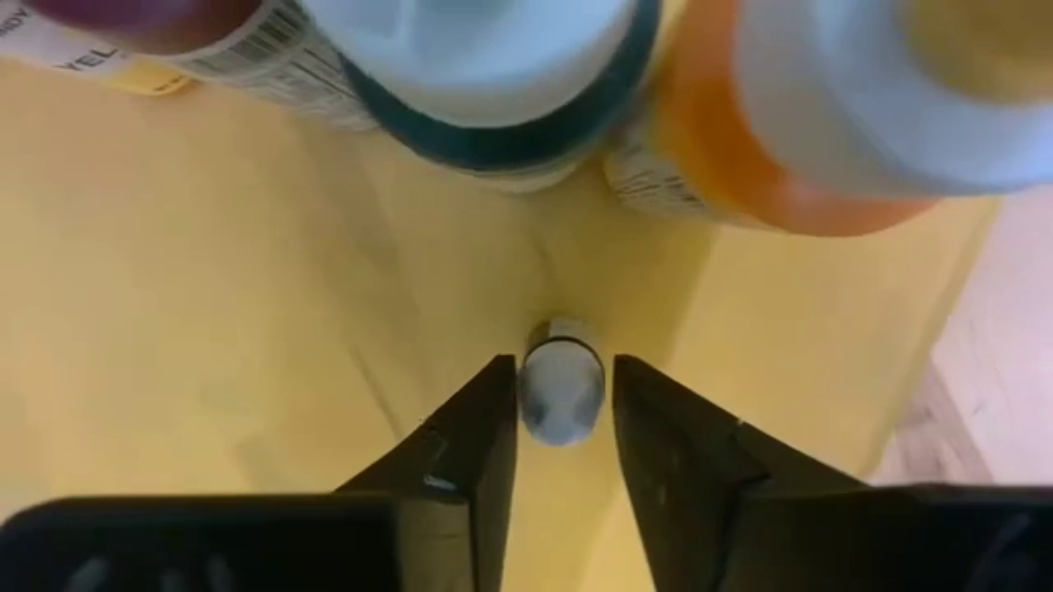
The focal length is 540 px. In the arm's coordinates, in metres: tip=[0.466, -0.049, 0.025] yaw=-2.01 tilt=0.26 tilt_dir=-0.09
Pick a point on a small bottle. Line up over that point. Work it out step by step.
Small bottle: pixel (561, 382)
Where the gripper would land: (574, 383)
Error right in the image: about -0.003 m
Error up in the image: about 0.003 m
Image right, in the arm's axes = (cos(yaw), sin(yaw)) = (cos(-2.01), sin(-2.01)) = (-0.425, -0.905)
Image up, in the arm's axes = (-sin(yaw), cos(yaw)) = (0.905, -0.425)
Move = error right * image right + error up * image up = -0.003 * (-0.425, -0.905) + 0.003 * (0.905, -0.425) = (0.004, 0.001) m
New position = tip + move = (0.466, -0.049) + (0.004, 0.001) = (0.470, -0.048) m
Length of the move = sqrt(0.004^2 + 0.001^2) = 0.004 m
Already lined up (within 0.02 m)? 0.004 < 0.02, so yes
